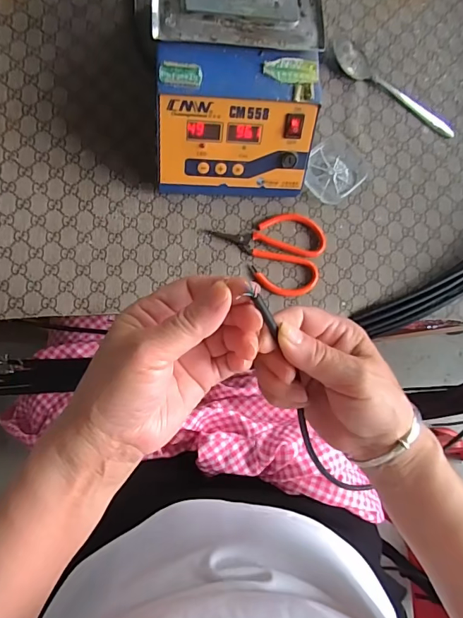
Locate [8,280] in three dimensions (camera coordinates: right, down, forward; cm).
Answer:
(-19.7, -2.5, 37.7)

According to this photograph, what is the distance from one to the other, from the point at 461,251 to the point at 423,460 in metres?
0.253

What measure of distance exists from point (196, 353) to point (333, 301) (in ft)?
0.668

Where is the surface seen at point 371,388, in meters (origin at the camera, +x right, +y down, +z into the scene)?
(0.081, 0.046, 0.251)

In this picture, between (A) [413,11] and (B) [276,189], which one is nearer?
(B) [276,189]

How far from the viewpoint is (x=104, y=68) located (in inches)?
16.42

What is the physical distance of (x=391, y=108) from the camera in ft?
1.485

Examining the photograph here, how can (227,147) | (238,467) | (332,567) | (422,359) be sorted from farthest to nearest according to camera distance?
(422,359) > (238,467) > (227,147) > (332,567)

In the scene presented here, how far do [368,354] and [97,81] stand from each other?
35.7 cm

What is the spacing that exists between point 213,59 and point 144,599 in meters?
0.398

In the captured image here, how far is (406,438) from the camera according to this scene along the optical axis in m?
0.263

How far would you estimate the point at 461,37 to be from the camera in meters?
0.469

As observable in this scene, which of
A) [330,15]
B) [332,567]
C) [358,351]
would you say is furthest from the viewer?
[330,15]

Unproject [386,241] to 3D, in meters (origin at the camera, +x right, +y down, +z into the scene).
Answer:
(0.154, -0.067, 0.434)

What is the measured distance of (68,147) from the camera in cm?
40.4

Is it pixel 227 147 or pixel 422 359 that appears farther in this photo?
pixel 422 359

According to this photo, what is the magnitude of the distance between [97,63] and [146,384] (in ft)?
1.150

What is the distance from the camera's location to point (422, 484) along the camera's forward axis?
10.55 inches

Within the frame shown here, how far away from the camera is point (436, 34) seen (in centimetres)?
46.8

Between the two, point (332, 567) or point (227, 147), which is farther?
point (227, 147)

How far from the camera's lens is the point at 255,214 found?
1.388 ft

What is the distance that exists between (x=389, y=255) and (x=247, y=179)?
16.0 centimetres

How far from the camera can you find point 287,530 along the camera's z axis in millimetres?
348
